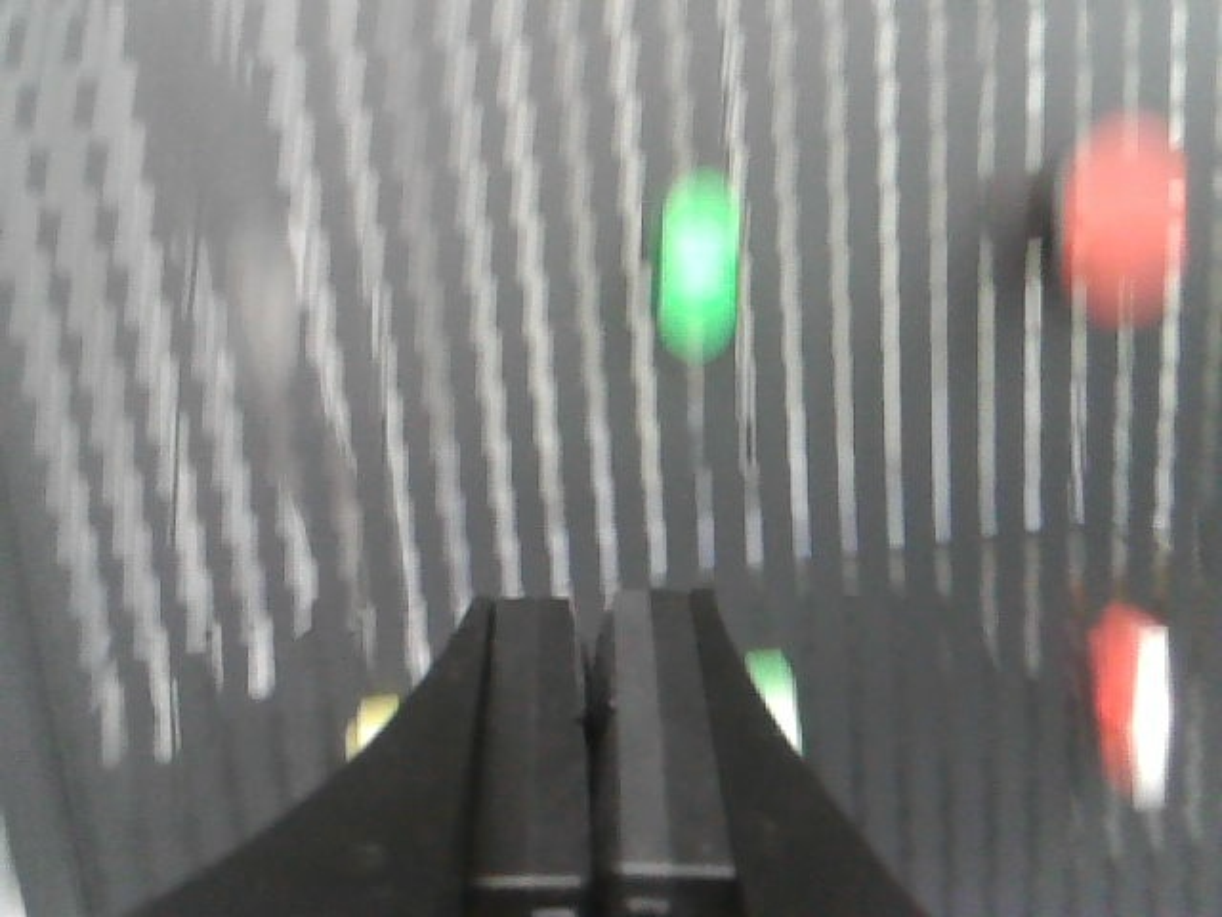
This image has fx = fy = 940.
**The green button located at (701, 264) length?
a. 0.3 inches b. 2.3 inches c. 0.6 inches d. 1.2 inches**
b

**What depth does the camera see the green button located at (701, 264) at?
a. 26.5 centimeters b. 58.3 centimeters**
a

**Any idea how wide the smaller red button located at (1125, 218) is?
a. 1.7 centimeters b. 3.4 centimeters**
b

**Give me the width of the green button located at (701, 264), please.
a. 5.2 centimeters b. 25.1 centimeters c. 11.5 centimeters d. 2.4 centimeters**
d

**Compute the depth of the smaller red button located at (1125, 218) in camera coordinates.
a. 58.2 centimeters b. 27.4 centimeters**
b

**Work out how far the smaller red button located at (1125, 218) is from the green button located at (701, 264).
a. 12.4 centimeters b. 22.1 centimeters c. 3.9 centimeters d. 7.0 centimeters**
a

